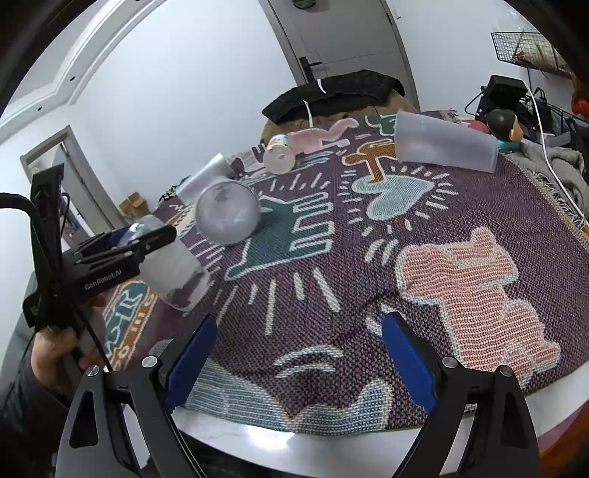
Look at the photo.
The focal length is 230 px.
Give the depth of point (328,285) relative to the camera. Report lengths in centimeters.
19.3 centimeters

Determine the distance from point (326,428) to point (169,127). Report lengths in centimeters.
230.0 centimeters

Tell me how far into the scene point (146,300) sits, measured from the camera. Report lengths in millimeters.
278 millimeters

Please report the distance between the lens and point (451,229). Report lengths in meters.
0.177 meters

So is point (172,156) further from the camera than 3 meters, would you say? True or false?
false

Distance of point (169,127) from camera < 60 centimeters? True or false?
false

